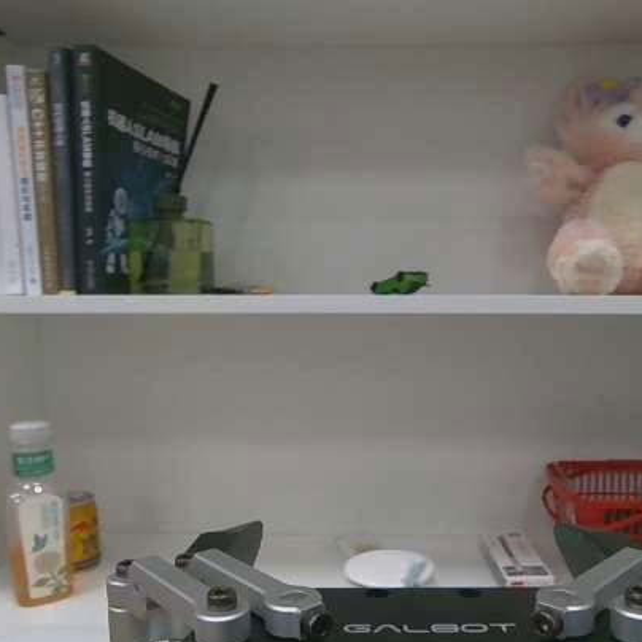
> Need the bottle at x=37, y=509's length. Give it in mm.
Maybe 208 mm.
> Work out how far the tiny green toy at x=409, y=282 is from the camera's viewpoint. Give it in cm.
The camera is 75.1 cm from the tiny green toy at x=409, y=282.
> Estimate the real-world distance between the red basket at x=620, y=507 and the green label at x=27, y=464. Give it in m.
It comes to 0.670 m.
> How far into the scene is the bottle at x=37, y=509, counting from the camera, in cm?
68.9 cm from the camera.
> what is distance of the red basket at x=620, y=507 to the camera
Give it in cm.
Its depth is about 71.4 cm.
